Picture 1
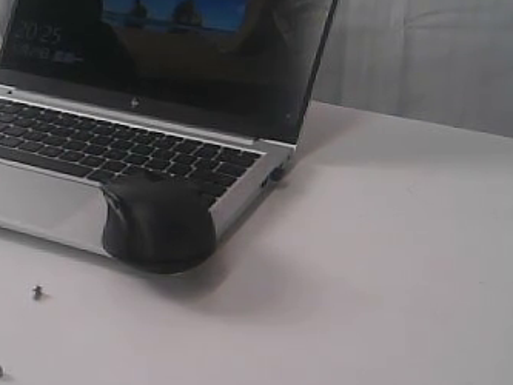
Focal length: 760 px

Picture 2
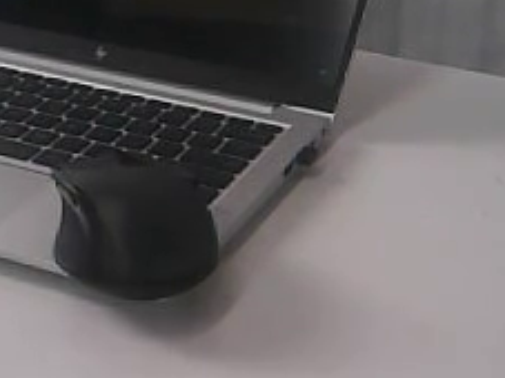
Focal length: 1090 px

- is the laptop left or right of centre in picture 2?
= left
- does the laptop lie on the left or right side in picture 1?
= left
